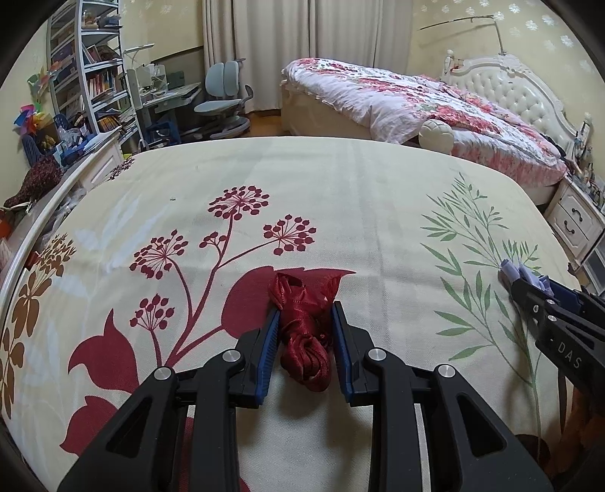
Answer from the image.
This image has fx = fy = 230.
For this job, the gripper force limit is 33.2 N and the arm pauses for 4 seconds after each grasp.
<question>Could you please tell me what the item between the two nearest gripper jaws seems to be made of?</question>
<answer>Shiny, satin-like fabric</answer>
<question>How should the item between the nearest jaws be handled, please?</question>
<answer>Grip gently and avoid snagging it</answer>
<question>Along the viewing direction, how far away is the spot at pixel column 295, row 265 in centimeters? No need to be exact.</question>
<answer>16cm</answer>
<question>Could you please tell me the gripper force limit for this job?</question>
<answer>The gripper force limit is 33.2 N.</answer>
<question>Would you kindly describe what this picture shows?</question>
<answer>Black gripper jaws are around a knotted dark red cloth above a cream surface with a plant pattern, with a second gripper at the right and a bedroom with a bed, desk, chair and shelves behind.</answer>
